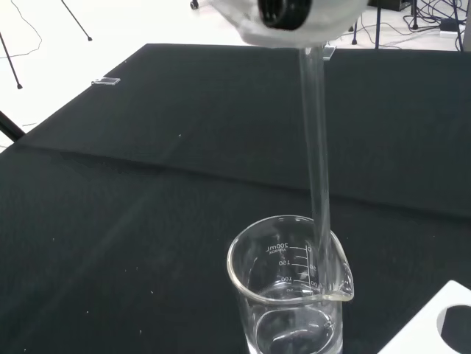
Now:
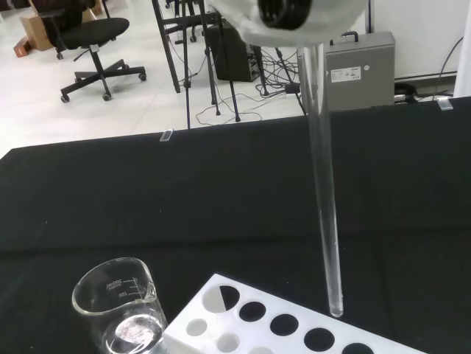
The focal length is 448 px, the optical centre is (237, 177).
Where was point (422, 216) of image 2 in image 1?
out of view
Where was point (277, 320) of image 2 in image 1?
out of view
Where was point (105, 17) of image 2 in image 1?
out of view
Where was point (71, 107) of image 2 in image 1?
[199, 14]
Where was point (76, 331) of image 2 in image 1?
[208, 285]
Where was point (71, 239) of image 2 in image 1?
[207, 162]
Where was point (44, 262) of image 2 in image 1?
[174, 184]
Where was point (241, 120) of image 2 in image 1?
hidden
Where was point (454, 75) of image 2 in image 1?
out of view
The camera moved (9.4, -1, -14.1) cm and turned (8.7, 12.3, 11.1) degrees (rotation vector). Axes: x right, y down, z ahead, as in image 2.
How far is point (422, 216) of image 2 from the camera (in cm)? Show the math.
Same point in image 1: out of view, so can't triangulate
Depth by eye ≈ 54.8 cm
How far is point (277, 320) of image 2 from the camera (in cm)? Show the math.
Same point in image 1: out of view, so can't triangulate
Depth by eye ≈ 34.6 cm
